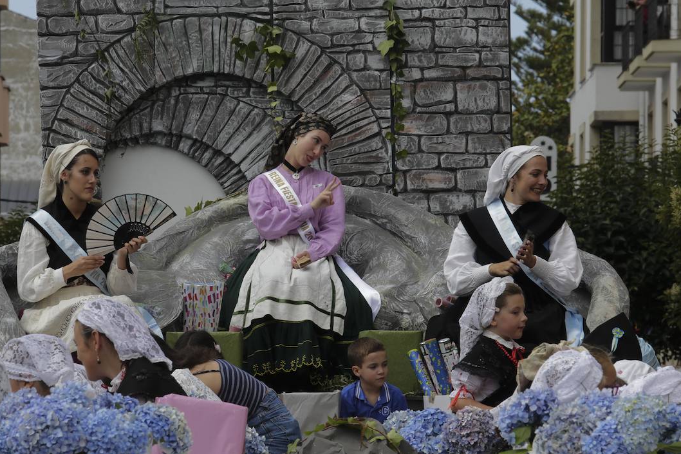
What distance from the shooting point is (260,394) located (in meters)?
8.69

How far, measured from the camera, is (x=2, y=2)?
41882 millimetres

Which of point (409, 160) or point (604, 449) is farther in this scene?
point (409, 160)

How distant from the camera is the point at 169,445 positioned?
21.7 feet

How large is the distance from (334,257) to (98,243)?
5.48 feet

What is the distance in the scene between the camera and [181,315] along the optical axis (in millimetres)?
11390

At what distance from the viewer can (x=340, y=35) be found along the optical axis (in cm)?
1317

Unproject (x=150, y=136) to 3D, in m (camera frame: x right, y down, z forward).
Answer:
(-1.39, -0.66, 13.15)

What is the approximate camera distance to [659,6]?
100 feet

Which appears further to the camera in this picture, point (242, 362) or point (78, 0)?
point (78, 0)

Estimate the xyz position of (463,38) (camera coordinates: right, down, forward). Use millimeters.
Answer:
(896, -1378, 13166)

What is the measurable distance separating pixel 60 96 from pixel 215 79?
114 cm

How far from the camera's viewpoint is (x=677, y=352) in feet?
67.6

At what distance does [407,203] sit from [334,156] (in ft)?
3.60

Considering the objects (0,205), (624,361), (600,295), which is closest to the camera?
(624,361)

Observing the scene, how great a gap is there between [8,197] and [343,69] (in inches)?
1322

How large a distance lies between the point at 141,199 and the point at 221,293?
3.83 ft

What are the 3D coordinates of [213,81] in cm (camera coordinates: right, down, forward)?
(-93, -106, 1313)

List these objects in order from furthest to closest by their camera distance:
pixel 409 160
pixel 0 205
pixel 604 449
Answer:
pixel 0 205 → pixel 409 160 → pixel 604 449

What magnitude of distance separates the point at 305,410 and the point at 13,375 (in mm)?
3061

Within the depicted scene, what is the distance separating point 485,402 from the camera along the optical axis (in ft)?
29.7

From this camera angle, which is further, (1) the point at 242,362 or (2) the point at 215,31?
(2) the point at 215,31

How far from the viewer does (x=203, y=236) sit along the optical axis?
39.5 feet
